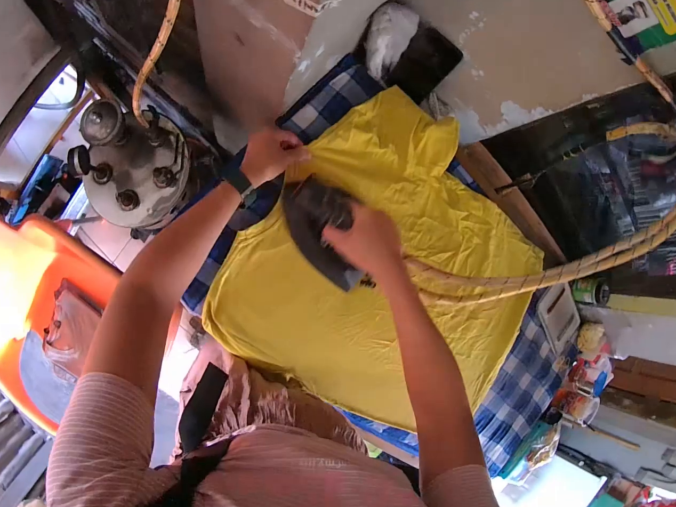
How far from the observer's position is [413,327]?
378mm

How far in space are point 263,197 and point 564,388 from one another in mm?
974

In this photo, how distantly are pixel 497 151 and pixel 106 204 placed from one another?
2.974ft

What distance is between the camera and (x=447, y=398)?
1.123 feet

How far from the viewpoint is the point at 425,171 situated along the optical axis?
57.5cm

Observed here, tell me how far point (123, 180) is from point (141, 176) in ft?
0.153

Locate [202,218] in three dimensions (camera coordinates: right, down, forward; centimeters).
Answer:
(-16.0, -3.9, 36.4)

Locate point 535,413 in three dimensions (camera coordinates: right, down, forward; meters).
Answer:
(0.562, 0.466, 0.731)

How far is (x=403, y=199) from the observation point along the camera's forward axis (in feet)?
1.871

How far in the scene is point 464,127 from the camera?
22.92 inches

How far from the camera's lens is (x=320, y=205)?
418 mm

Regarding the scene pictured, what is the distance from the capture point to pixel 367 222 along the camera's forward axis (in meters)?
0.418

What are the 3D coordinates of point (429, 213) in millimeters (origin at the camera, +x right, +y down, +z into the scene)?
(170, -73, 592)

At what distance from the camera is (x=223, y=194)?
37.8 centimetres

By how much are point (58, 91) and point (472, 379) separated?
1.821 m

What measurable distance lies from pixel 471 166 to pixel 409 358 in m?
0.473

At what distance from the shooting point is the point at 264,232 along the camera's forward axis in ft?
1.688
